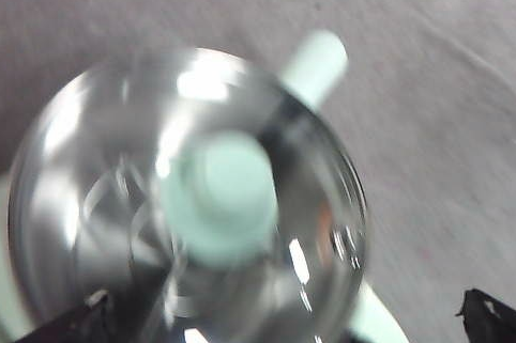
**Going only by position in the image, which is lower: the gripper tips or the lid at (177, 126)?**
the gripper tips

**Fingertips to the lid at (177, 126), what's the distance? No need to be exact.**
approximately 14 centimeters

